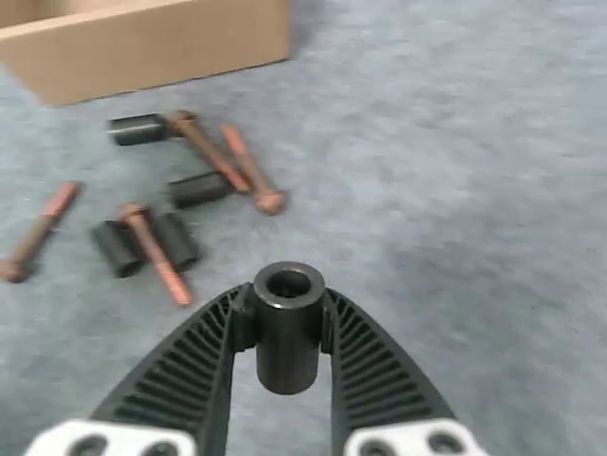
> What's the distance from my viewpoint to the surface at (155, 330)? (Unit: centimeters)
25.9
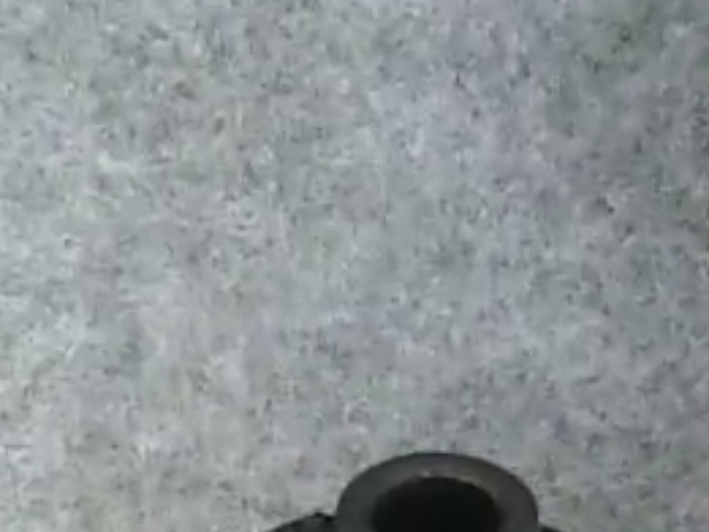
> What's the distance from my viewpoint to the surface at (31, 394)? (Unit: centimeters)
21.4
